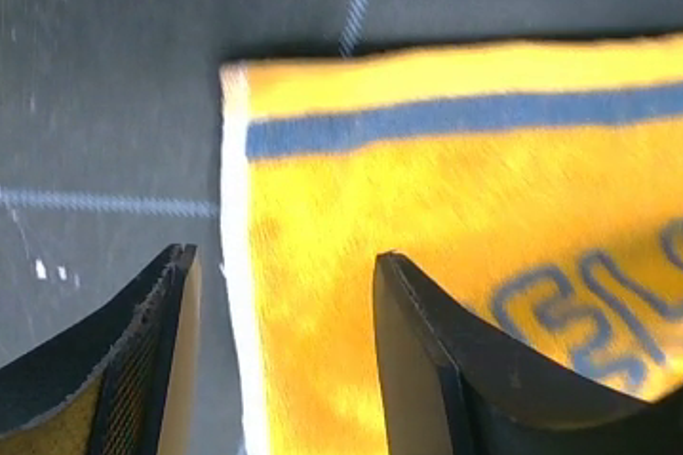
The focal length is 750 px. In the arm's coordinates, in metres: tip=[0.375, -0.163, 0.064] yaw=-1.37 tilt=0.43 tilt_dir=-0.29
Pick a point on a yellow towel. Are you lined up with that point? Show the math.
Yellow towel: at (663, 208)
Where the gripper would land: (244, 151)
Offset right in the image ≈ 0.129 m
Offset up in the image ≈ -0.031 m
Image right, in the arm's axes = (cos(yaw), sin(yaw)) = (cos(-1.37), sin(-1.37)) = (0.199, -0.980)
Image up, in the arm's axes = (-sin(yaw), cos(yaw)) = (0.980, 0.199)
Move = offset right × image right + offset up × image up = 0.129 × (0.199, -0.980) + (-0.031) × (0.980, 0.199) = (-0.005, -0.133) m
Target = tip + move = (0.375, -0.163) + (-0.005, -0.133) = (0.370, -0.296) m
Length of the move = √((-0.005)² + (-0.133)²) = 0.133 m
Lined up (within 0.02 m)? 0.133 ≥ 0.02, so no
